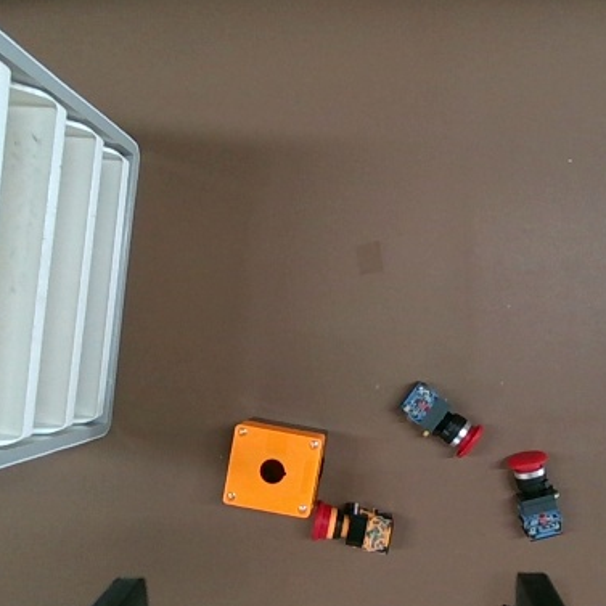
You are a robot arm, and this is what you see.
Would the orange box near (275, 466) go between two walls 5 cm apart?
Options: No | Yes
No
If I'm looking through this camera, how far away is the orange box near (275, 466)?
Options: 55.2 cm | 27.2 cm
55.2 cm
